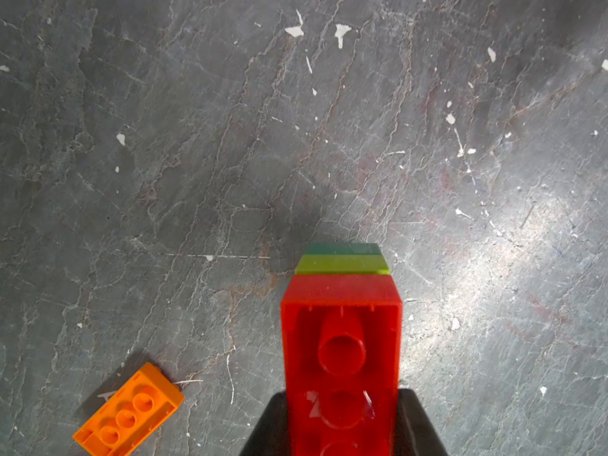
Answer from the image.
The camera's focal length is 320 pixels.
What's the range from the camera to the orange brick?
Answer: ~197 mm
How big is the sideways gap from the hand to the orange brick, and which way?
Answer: Left 122 mm
